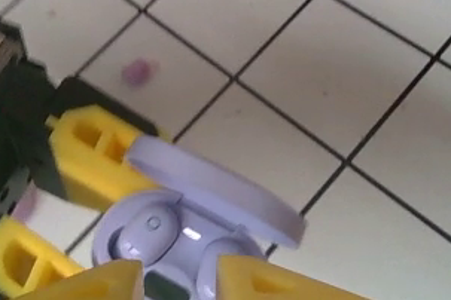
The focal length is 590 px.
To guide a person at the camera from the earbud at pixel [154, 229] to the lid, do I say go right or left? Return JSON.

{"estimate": "right"}

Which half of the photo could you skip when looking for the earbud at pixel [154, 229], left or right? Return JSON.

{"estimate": "right"}

